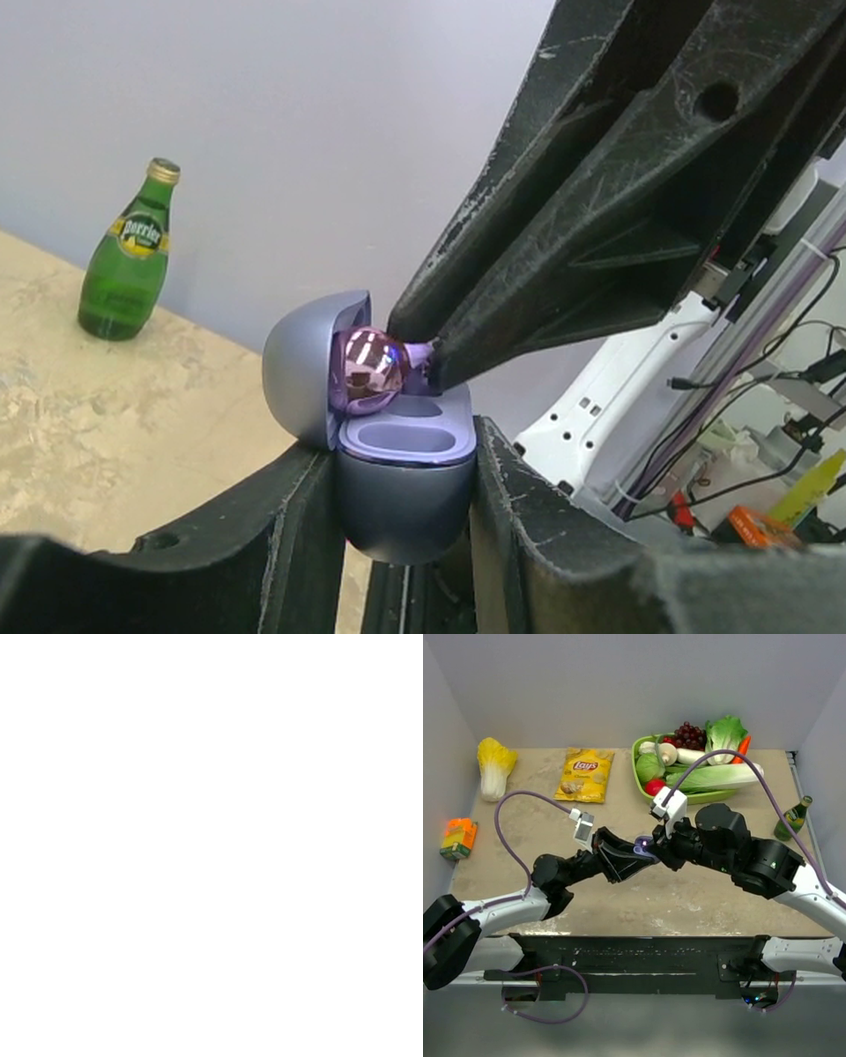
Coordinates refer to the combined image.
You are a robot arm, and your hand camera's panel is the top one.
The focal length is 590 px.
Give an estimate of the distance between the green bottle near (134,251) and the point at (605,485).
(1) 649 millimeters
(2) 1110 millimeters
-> 1
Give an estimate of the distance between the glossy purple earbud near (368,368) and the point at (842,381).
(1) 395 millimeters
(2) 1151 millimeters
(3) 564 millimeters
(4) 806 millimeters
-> 4
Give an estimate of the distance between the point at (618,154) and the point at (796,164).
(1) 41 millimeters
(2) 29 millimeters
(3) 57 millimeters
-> 3
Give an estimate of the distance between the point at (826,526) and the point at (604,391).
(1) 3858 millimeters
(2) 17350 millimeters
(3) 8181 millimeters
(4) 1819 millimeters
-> 4
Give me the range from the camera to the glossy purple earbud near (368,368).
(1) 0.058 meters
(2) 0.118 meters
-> 2
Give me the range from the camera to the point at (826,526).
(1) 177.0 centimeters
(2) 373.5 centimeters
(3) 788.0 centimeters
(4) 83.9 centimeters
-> 1
